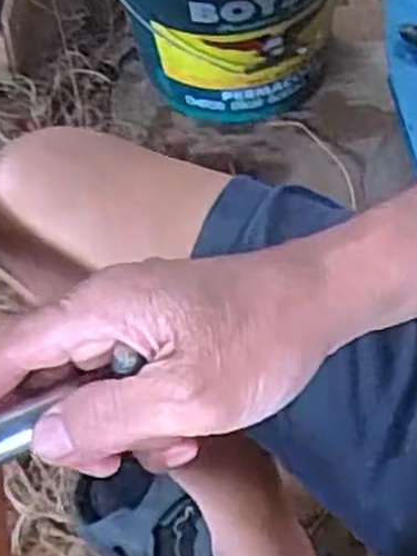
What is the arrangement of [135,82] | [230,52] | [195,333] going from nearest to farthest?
[195,333] < [230,52] < [135,82]

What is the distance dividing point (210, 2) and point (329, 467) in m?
0.558

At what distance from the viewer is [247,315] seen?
0.291 metres

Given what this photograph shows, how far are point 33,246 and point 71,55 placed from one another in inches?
29.88

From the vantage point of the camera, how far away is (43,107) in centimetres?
113.3

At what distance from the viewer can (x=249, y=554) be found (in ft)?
2.341

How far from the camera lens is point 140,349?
11.63 inches

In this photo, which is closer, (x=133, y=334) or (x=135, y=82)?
(x=133, y=334)

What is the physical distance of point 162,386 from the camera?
28.5 centimetres

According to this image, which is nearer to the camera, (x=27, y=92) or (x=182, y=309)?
(x=182, y=309)

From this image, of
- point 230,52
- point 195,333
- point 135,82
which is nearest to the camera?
point 195,333

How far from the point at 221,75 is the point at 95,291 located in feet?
2.340

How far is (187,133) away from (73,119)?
18.1 cm

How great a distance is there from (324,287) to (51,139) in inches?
10.80

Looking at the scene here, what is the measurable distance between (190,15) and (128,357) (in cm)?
66.6

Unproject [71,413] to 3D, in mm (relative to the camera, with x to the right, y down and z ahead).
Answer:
(-48, 47, 300)

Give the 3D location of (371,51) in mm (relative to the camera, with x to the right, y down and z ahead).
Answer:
(230, -318, 1116)

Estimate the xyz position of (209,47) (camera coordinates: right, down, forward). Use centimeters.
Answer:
(0.1, -26.6, 92.6)

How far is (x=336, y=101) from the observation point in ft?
3.570

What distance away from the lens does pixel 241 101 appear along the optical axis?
101.6 cm

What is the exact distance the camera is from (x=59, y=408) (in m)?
0.306

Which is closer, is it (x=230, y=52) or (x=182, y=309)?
(x=182, y=309)

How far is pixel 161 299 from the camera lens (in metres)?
0.291
